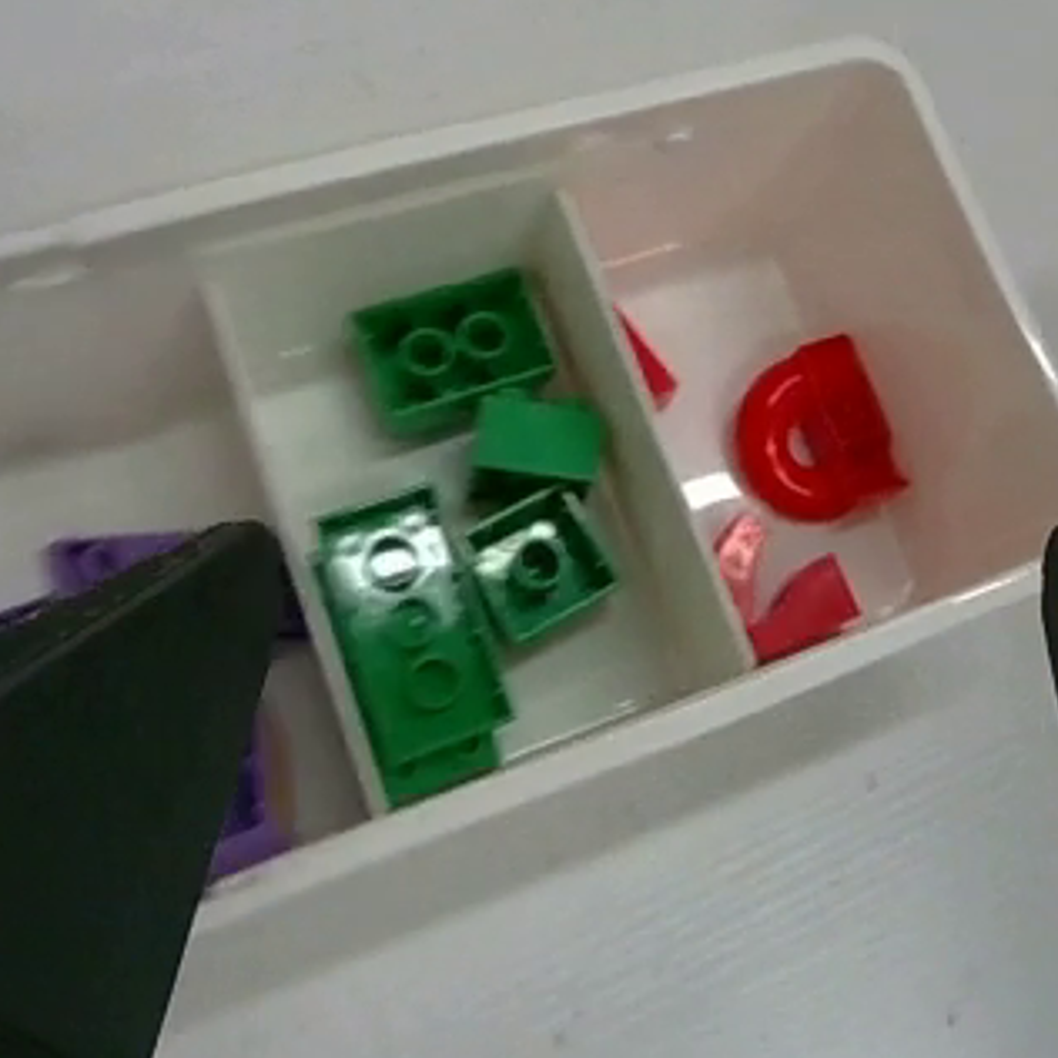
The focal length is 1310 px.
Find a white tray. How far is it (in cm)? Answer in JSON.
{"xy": [135, 366], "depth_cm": 31.7}
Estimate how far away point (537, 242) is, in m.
0.345
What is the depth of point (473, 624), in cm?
32.5
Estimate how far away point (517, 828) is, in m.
0.338
